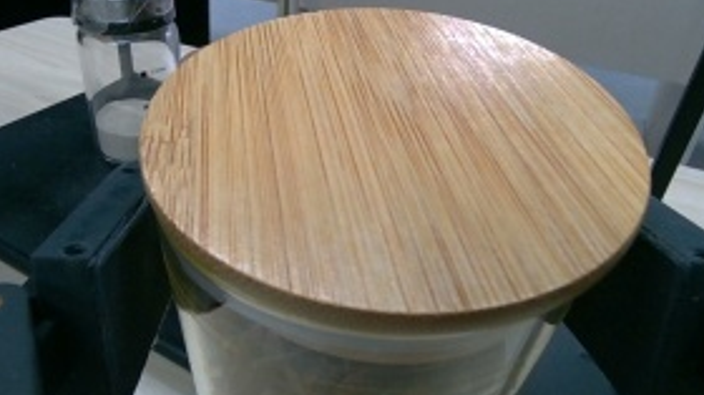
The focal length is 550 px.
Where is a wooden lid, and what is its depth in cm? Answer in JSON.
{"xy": [393, 164], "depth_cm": 5.8}
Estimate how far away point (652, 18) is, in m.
1.346
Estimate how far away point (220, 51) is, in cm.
7.6
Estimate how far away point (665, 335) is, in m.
0.067
